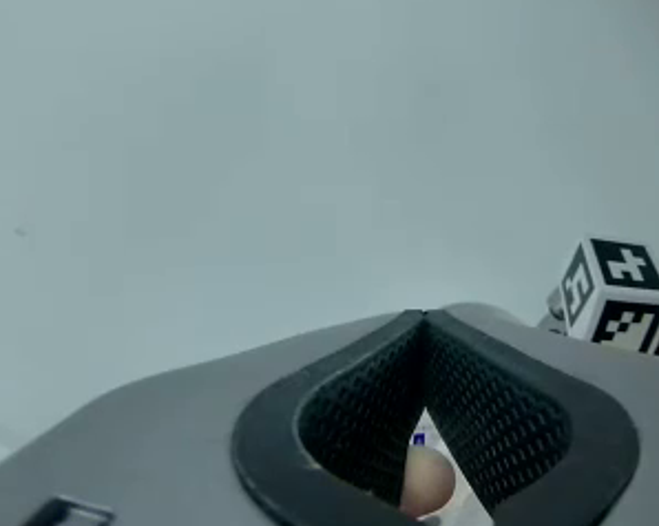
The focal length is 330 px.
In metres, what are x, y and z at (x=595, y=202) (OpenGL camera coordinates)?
(0.524, 0.089, -0.528)

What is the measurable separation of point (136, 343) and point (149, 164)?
272 mm

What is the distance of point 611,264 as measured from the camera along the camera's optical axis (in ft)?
0.663

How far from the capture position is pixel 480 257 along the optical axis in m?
0.527

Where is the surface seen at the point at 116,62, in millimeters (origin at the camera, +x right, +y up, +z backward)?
(-388, 306, -482)

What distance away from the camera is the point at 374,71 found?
0.494 m

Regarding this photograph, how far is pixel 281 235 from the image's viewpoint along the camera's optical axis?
1.691 feet

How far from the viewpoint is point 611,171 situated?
52.4 cm

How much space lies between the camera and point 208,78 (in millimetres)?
490

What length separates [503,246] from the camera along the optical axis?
527 mm

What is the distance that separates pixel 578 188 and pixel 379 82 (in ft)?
1.452

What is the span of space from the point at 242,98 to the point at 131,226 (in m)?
0.263

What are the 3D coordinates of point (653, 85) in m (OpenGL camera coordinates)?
(0.822, 0.399, -0.511)

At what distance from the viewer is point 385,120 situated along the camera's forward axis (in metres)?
0.503

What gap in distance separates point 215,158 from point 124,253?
0.667ft

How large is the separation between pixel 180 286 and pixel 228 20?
0.440 meters

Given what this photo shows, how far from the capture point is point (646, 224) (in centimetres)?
53.9

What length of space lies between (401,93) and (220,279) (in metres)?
0.414
